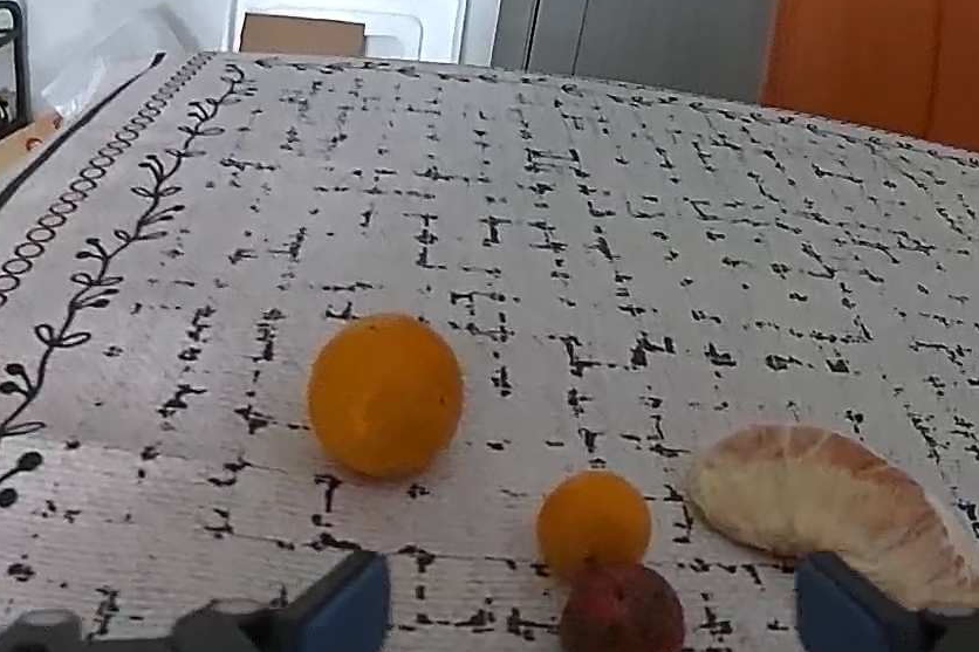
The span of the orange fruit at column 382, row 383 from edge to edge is 0.04 meters.
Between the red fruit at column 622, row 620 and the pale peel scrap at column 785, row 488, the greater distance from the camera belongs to the pale peel scrap.
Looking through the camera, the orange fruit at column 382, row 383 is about 0.19 meters away.
